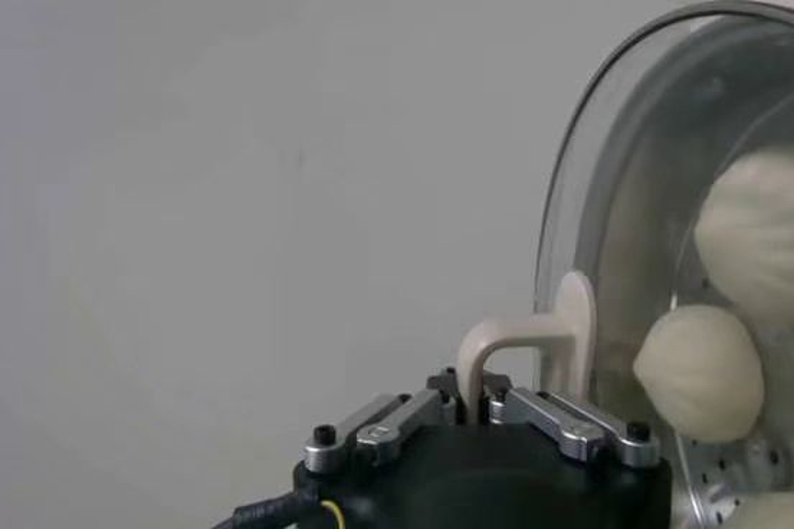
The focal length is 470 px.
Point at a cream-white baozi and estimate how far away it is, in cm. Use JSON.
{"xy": [698, 361], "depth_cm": 25.0}
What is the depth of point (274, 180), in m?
0.48
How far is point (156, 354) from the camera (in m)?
0.50
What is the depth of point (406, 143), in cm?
48.1
